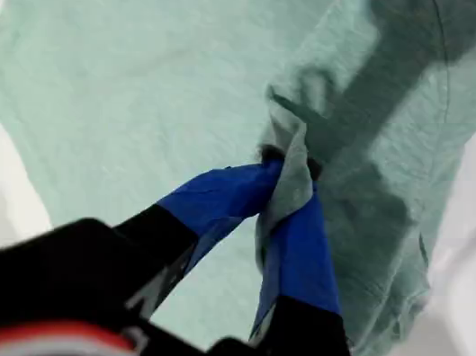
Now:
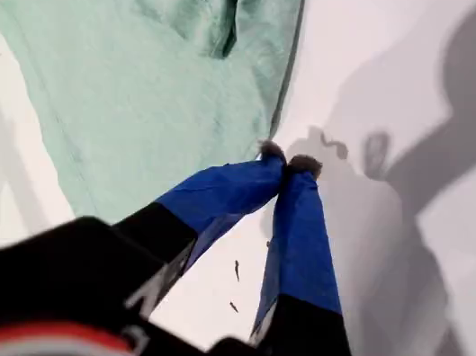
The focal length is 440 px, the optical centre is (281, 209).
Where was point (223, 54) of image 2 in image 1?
hidden
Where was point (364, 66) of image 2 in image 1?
[455, 342]
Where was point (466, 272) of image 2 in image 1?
out of view
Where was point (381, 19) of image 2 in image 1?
out of view
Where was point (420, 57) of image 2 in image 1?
out of view
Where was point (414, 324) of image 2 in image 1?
out of view
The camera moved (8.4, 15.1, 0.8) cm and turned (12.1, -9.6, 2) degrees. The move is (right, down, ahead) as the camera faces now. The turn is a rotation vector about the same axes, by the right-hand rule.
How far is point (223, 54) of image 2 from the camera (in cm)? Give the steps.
Same point in image 1: hidden, so can't triangulate
Estimated depth: about 20.4 cm
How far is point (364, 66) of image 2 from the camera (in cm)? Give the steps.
Same point in image 1: (455, 342)
Lens distortion: small
Without the rotation = (455, 342) rotated by (-12.1, 9.6, -2) degrees = (578, 462)
Parallax in y = 462 - 66 = 396 px
Pixels from centre = 462 - 209 = 253 px
Depth = (focal length * move down - pixels from centre * move ahead) / parallax = (440 * 15.1 - 253 * 0.8) / 396 = (6644 - 202.4) / 396 = 6441.6 / 396 = 16.3 cm
